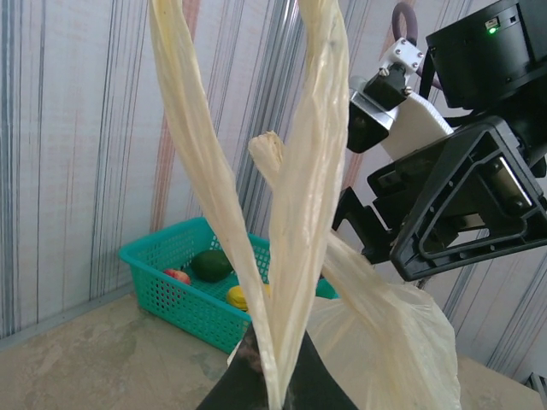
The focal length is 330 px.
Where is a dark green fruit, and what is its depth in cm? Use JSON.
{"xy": [211, 266], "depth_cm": 67.3}
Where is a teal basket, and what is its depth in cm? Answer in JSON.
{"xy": [197, 307], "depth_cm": 50.1}
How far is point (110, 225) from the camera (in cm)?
58.0
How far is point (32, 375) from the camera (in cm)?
41.4
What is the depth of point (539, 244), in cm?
15.9
